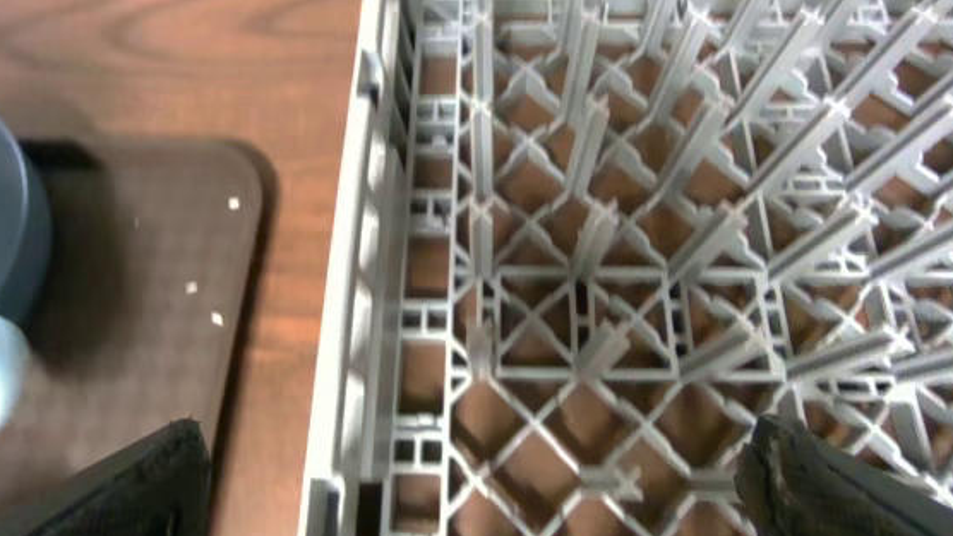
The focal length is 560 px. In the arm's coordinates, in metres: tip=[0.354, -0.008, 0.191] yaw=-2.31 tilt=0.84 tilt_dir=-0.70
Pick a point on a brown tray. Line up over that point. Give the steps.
Brown tray: pixel (156, 199)
Spot straight below the gripper: (485, 489)
Offset right in the image ≈ -0.203 m
Offset up in the image ≈ 0.167 m
Image right, in the arm's axes = (cos(yaw), sin(yaw)) = (cos(-2.31), sin(-2.31)) = (-0.674, -0.739)
Image up, in the arm's axes = (-sin(yaw), cos(yaw)) = (0.739, -0.674)
Move = offset right × image right + offset up × image up = -0.203 × (-0.674, -0.739) + 0.167 × (0.739, -0.674) = (0.260, 0.037) m
Target = tip + move = (0.354, -0.008) + (0.260, 0.037) = (0.614, 0.029) m
Length of the move = √(0.260² + 0.037²) = 0.263 m
Lined up before moving (within 0.02 m)? 0.263 ≥ 0.02, so no
